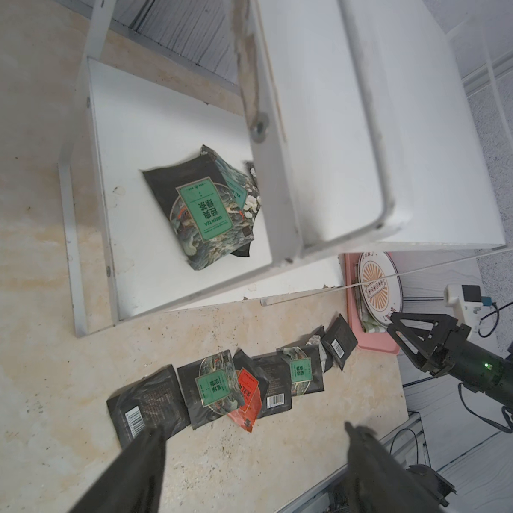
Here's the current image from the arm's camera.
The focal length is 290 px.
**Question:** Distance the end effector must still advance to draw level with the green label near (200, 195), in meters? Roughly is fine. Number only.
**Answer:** 0.19

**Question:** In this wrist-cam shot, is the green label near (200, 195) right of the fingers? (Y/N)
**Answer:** N

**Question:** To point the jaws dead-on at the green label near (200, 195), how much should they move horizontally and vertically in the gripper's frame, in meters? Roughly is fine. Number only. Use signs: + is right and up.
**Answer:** -0.04, 0.03

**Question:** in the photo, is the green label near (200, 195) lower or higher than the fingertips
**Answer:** higher

